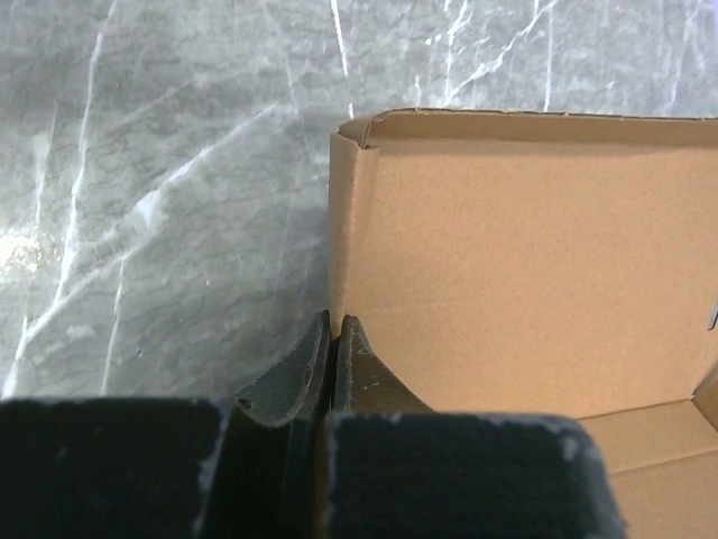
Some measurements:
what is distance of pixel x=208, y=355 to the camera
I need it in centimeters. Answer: 19.6
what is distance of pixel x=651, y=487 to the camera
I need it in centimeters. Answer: 18.9
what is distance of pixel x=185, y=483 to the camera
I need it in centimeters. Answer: 3.0
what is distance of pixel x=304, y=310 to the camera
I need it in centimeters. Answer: 22.4
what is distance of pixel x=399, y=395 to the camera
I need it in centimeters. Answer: 8.2
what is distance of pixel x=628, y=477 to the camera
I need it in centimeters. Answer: 19.3
